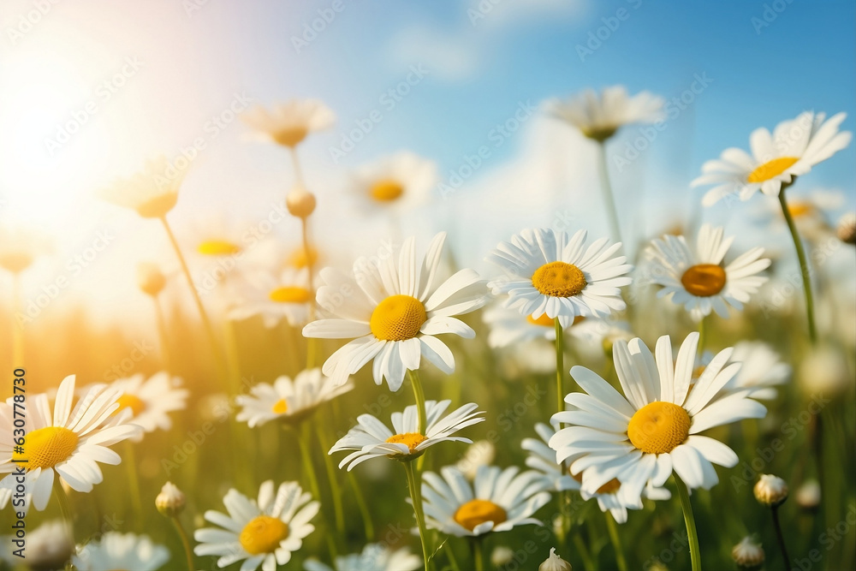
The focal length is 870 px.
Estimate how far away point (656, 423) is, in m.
0.190
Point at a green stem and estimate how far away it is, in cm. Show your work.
Location: (801, 266)
Opposite edges: (784, 184), (817, 342)
Size in the image = √((817 - 784)² + (342 - 184)²) = 161 px
Actual size ≈ 4.6 cm
Distance = focal length × actual size / size in the image = 870 × 4.6 / 161 = 24.9 cm
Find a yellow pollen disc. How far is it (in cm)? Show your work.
Location: (46, 447)
Opposite edges: (14, 460), (76, 435)
Size in the image = √((76 - 14)² + (460 - 435)²) = 67 px
Actual size ≈ 1.7 cm
Distance = focal length × actual size / size in the image = 870 × 1.7 / 67 = 22.1 cm
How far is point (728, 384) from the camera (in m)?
0.189
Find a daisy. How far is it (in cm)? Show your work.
Location: (650, 419)
Opposite edges: (551, 447), (746, 392)
Size in the image = √((746 - 551)² + (447 - 392)²) = 203 px
Actual size ≈ 4.4 cm
Distance = focal length × actual size / size in the image = 870 × 4.4 / 203 = 18.9 cm
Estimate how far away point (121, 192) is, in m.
0.297
